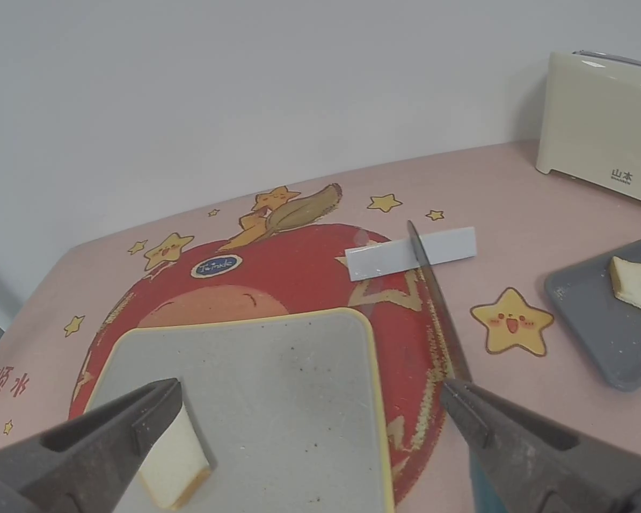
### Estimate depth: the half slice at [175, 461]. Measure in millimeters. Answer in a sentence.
The camera is separated from the half slice at [175, 461] by 152 mm.

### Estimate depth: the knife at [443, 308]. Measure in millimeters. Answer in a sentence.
The camera is separated from the knife at [443, 308] by 199 mm.

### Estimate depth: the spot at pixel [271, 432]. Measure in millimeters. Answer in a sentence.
The camera is separated from the spot at pixel [271, 432] by 162 mm.

